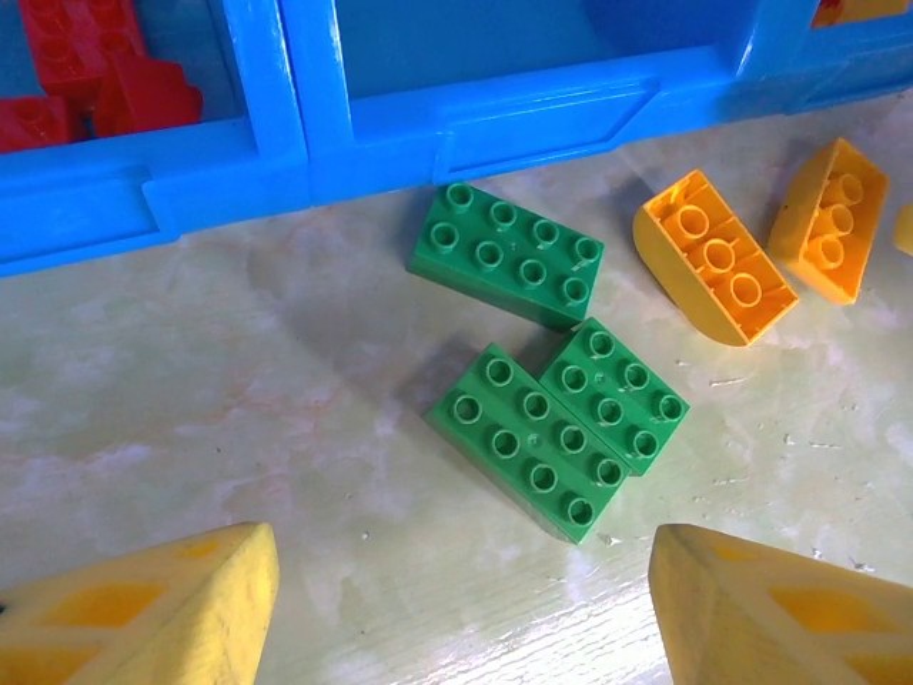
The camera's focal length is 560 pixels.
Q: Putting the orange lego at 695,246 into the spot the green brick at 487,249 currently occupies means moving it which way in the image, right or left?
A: left
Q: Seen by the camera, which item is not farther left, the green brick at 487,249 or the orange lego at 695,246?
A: the orange lego
